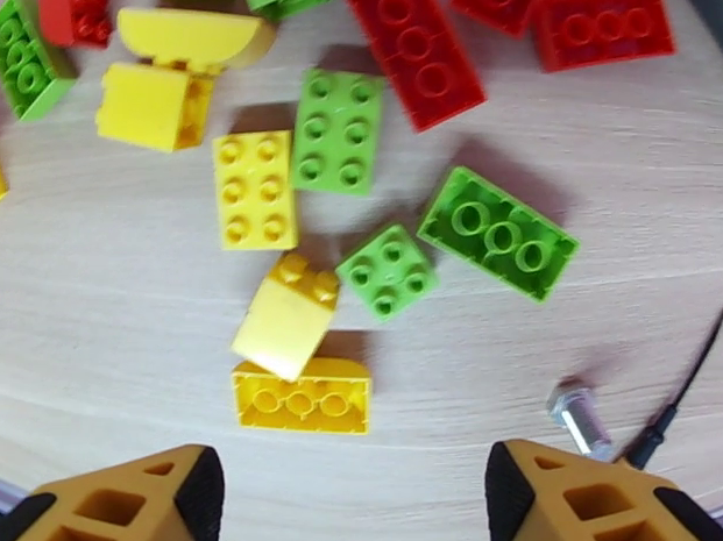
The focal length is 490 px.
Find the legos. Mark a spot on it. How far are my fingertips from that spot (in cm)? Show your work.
Where the fingertips would meet: pixel (359, 469), depth ≈ 9.0 cm
Legos: pixel (338, 135), depth ≈ 19.0 cm
Forward = object depth − fingertip depth = 19.0 − 9.0 = 10.0 cm
Right of the fingertips ≈ -0.6 cm
Down from the fingertips ≈ -8.4 cm
Straight-line distance = √(forward² + right² + down²) = √(10.0² + (-0.6)² + (-8.4)²) = 13.1 cm
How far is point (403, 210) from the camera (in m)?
0.213
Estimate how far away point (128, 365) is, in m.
0.243
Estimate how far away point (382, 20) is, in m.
0.178
